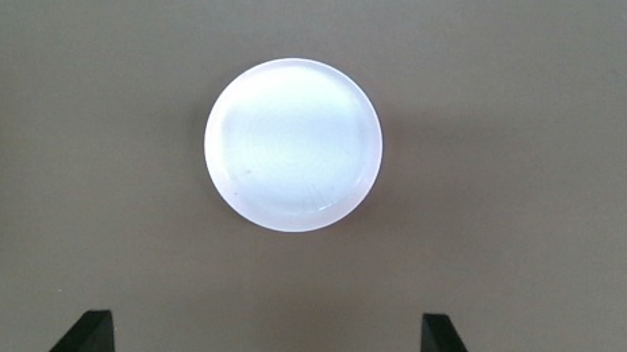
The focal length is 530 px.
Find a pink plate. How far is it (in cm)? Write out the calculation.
Position in the image: (293, 146)
Edges: (230, 207), (354, 83)
Apparent span = √((354 − 230)² + (207 − 83)²) = 175 px
Physical span ≈ 18.6 cm
Distance = focal length × physical span ÷ apparent span = 530 × 18.6 ÷ 175 = 56.3 cm
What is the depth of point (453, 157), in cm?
56.1
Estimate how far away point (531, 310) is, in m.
0.59
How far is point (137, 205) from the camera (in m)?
0.58
